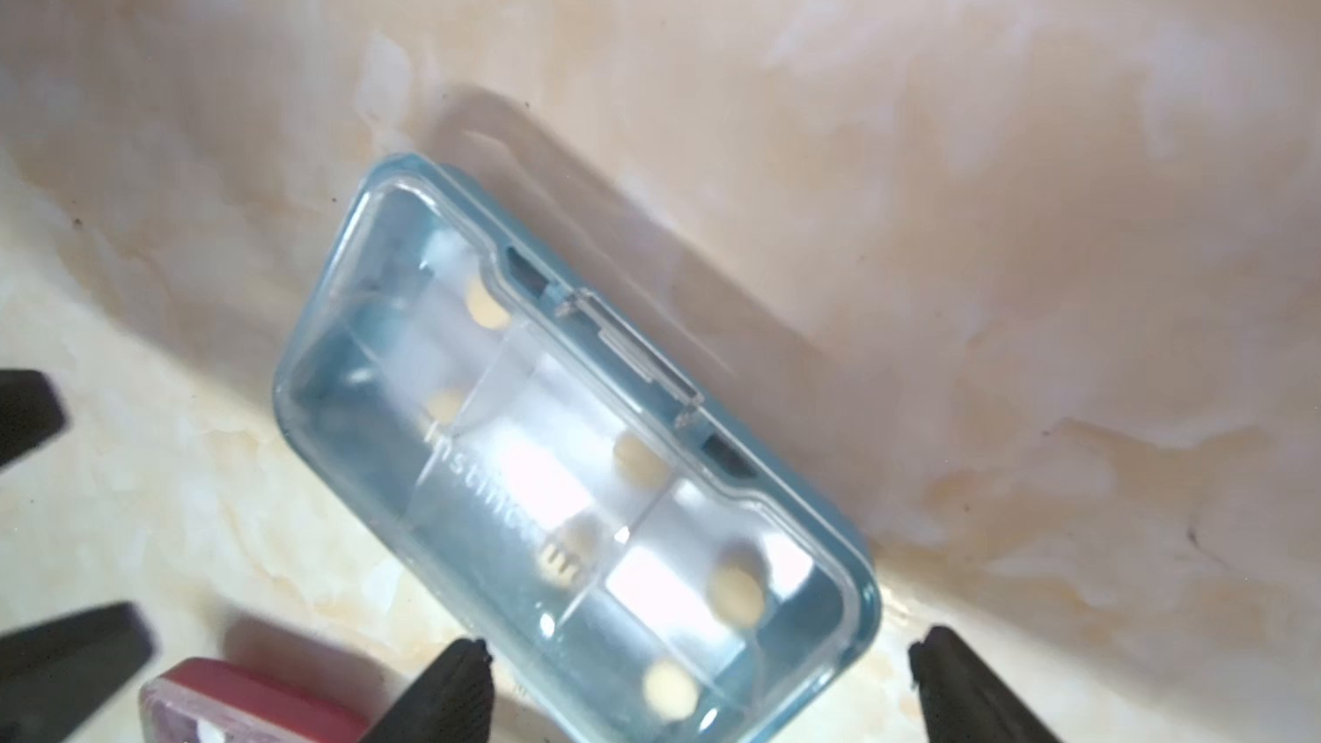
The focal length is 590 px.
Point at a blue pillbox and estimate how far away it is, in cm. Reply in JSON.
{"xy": [573, 481], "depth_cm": 13.1}
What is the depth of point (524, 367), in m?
0.129
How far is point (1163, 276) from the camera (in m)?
0.094
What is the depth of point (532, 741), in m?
0.143
